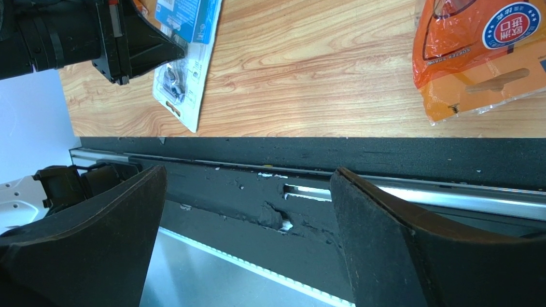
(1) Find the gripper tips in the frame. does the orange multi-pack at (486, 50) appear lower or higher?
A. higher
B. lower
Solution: A
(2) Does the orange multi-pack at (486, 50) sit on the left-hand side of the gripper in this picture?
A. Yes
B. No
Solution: B
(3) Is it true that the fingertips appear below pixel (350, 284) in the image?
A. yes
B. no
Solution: B
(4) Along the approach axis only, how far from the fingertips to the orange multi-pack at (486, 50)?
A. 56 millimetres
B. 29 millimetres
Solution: A
